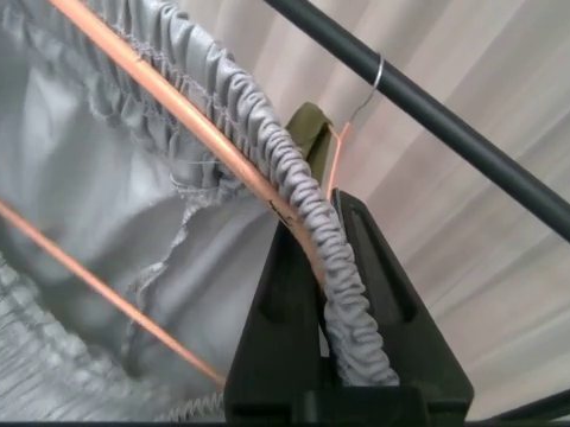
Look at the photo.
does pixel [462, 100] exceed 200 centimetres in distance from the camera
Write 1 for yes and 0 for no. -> 0
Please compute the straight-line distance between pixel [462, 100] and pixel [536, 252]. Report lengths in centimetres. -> 42 centimetres
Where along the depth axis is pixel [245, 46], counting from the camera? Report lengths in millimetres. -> 1153 millimetres
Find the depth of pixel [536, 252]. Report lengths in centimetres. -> 93 centimetres
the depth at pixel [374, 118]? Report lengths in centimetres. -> 102 centimetres
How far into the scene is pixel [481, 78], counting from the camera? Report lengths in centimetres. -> 84 centimetres
